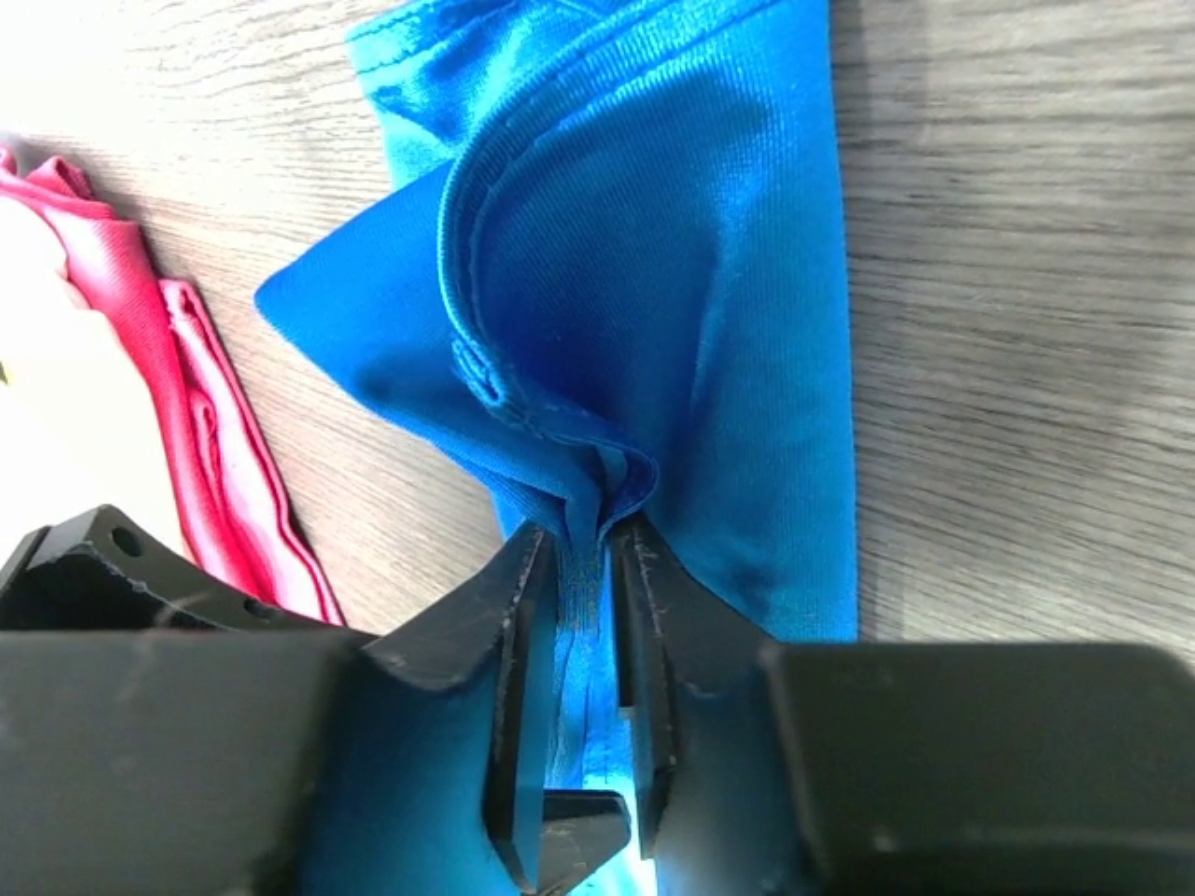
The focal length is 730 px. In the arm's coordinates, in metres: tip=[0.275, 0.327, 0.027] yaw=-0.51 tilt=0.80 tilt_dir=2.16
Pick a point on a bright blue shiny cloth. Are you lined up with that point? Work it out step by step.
Bright blue shiny cloth: at (590, 297)
Spot straight below the gripper: (628, 507)
Offset right in the picture ≈ 0.003 m
Offset up in the picture ≈ 0.051 m
Picture right, in the arm's axes = (cos(yaw), sin(yaw)) = (cos(-0.51), sin(-0.51)) = (0.873, -0.488)
Picture up, in the arm's axes = (-sin(yaw), cos(yaw)) = (0.488, 0.873)
Move = offset right · picture right + offset up · picture up = 0.003 · (0.873, -0.488) + 0.051 · (0.488, 0.873) = (0.028, 0.043) m
Target = tip + move = (0.275, 0.327) + (0.028, 0.043) = (0.303, 0.370) m
Length of the move = √(0.028² + 0.043²) = 0.051 m
Lined up (within 0.02 m)? 0.051 ≥ 0.02, so no
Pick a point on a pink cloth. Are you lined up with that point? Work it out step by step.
Pink cloth: at (234, 504)
Spot straight below the gripper: (628, 507)
Offset right in the picture ≈ -0.215 m
Offset up in the picture ≈ -0.097 m
Picture right, in the arm's axes = (cos(yaw), sin(yaw)) = (cos(-0.51), sin(-0.51)) = (0.873, -0.488)
Picture up, in the arm's axes = (-sin(yaw), cos(yaw)) = (0.488, 0.873)
Move = offset right · picture right + offset up · picture up = -0.215 · (0.873, -0.488) + (-0.097) · (0.488, 0.873) = (-0.235, 0.020) m
Target = tip + move = (0.275, 0.327) + (-0.235, 0.020) = (0.040, 0.347) m
Length of the move = √((-0.235)² + 0.020²) = 0.236 m
Lined up (within 0.02 m)? 0.236 ≥ 0.02, so no
